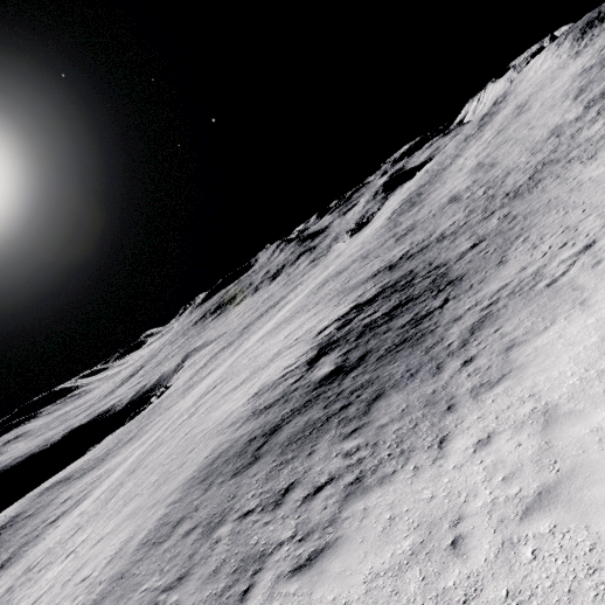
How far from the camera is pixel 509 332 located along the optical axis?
10844mm

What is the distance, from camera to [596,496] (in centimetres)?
431

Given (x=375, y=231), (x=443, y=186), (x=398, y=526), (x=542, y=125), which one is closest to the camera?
(x=398, y=526)

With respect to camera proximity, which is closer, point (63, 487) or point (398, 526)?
point (398, 526)

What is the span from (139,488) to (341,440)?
1343 centimetres

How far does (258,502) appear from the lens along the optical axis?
941 cm

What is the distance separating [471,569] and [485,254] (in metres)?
19.0

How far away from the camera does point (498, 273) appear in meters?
16.7

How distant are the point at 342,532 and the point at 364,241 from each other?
6597cm

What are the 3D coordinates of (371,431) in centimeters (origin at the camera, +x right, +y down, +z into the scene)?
(188, 350, 980)

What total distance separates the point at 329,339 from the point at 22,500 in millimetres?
67575

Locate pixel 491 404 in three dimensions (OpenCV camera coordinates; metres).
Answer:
(4.11, 2.24, 7.88)

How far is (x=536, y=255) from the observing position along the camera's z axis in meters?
16.1

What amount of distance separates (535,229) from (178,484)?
20.7 m

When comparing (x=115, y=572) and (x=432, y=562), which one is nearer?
(x=432, y=562)

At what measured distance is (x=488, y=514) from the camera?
514cm

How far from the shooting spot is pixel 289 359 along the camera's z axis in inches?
864

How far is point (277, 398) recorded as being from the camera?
650 inches

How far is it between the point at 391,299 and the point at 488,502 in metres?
17.4

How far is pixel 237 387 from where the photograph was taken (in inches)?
951

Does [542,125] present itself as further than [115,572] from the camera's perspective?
Yes

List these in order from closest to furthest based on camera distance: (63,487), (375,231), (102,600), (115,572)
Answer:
(102,600) → (115,572) → (63,487) → (375,231)

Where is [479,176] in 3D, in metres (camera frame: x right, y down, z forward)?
(22.53, -15.75, 48.18)
